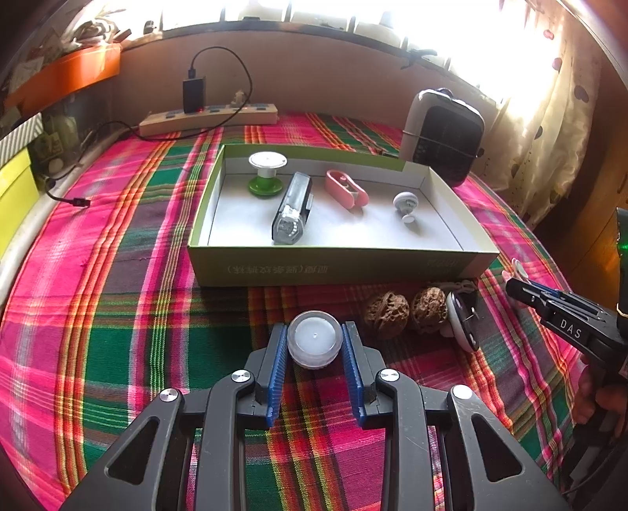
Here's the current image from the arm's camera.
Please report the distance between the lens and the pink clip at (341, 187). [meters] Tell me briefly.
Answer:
Maybe 0.211 metres.
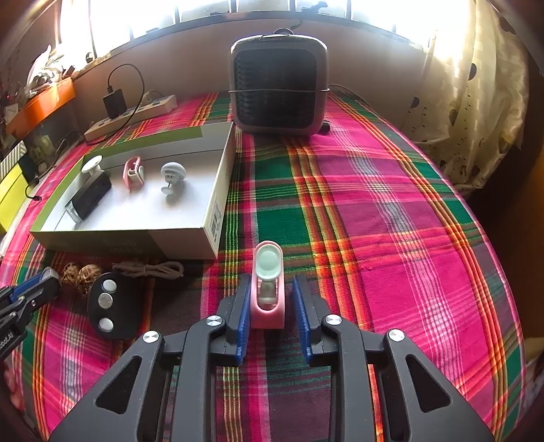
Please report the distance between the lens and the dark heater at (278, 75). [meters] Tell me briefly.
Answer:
Maybe 0.183 metres.
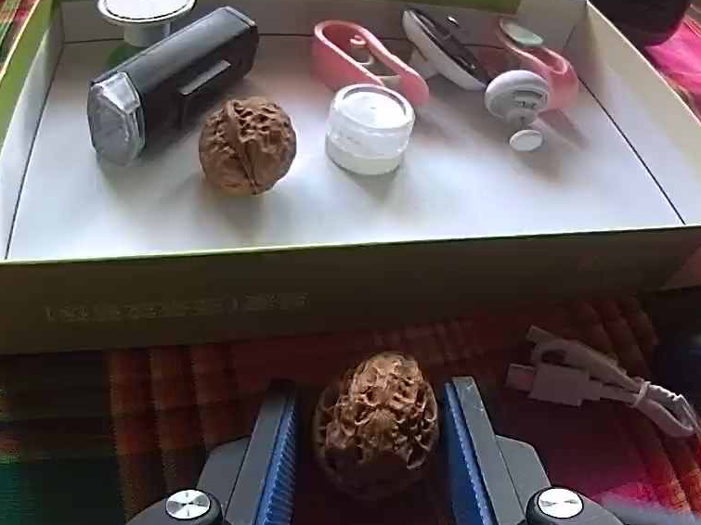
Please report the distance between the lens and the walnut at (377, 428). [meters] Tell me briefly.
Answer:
Maybe 0.102 metres.
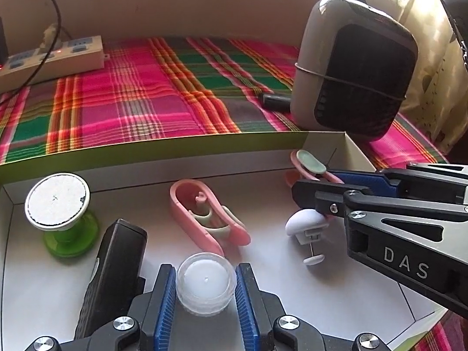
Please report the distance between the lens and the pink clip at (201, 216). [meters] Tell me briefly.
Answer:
Maybe 0.139 metres.
